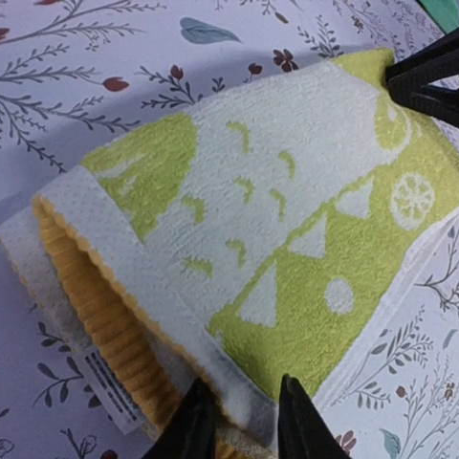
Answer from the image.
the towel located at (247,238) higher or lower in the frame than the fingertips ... Higher.
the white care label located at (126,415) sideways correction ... Left 37 mm.
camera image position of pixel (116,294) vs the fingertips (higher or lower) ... Higher.
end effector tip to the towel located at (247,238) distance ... 49 mm.
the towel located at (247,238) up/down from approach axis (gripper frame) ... Up 37 mm.
